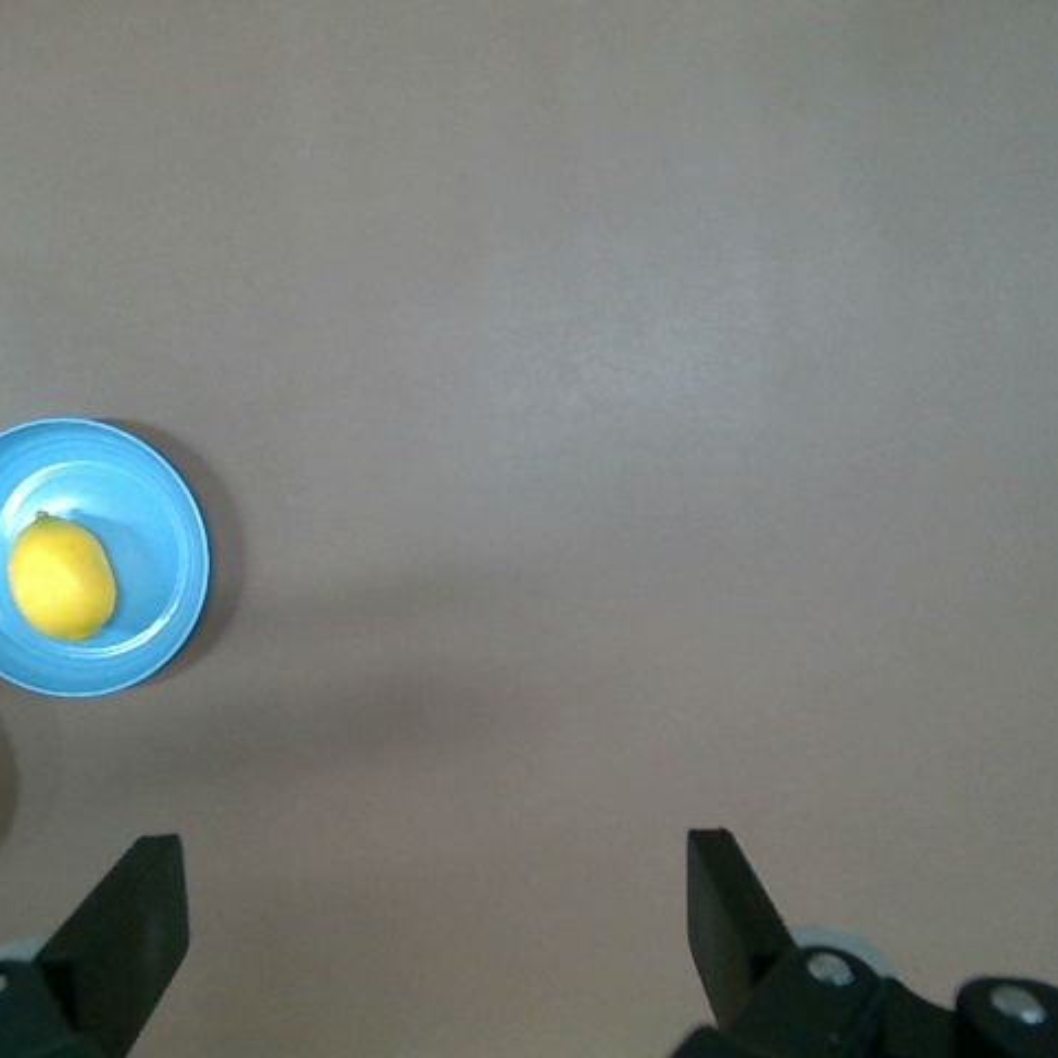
Tell me how wide the lemon is.
A: 0.147 m B: 0.079 m C: 0.507 m D: 0.273 m
B

What distance is the lemon from the camera at?
A: 0.562 m B: 1.233 m
A

Depth of the blue plate from the viewer?
A: 0.984 m B: 0.608 m
B

